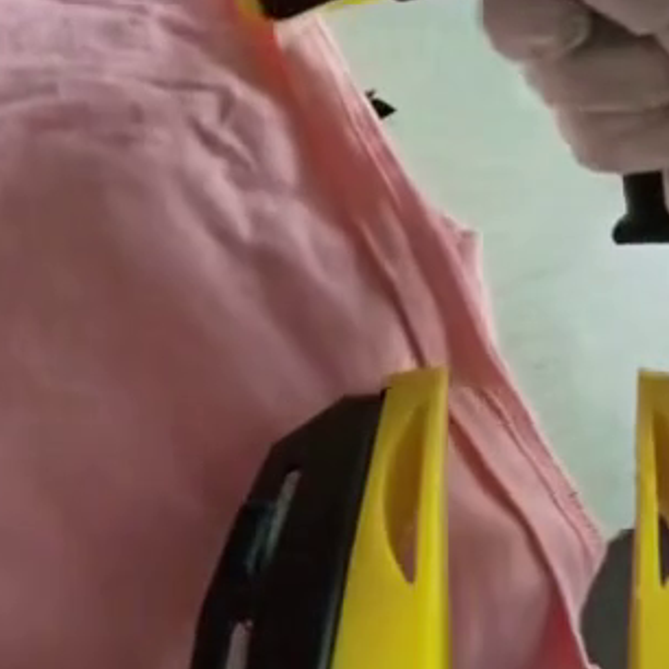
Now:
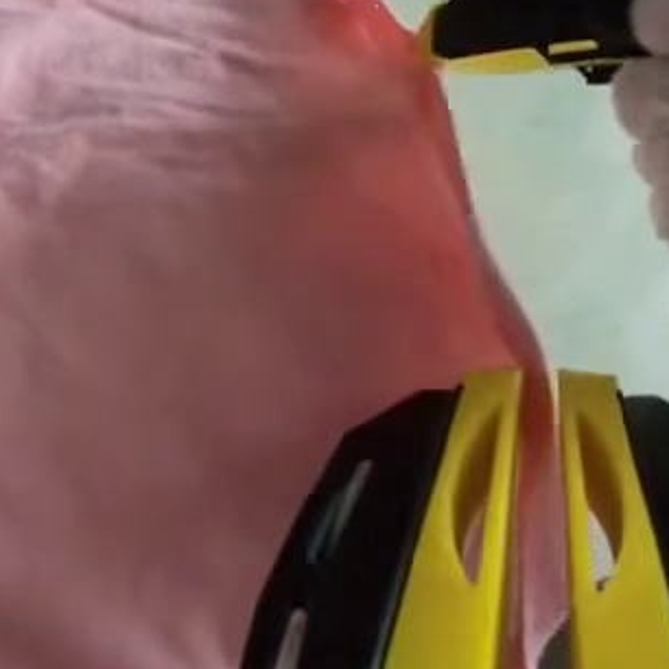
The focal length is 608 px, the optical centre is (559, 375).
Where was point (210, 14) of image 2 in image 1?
out of view
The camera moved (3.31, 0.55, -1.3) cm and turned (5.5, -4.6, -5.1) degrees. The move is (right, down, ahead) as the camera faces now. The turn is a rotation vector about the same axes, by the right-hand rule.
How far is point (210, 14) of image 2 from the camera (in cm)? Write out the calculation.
Same point in image 1: out of view, so can't triangulate
Estimated depth ≈ 34.1 cm
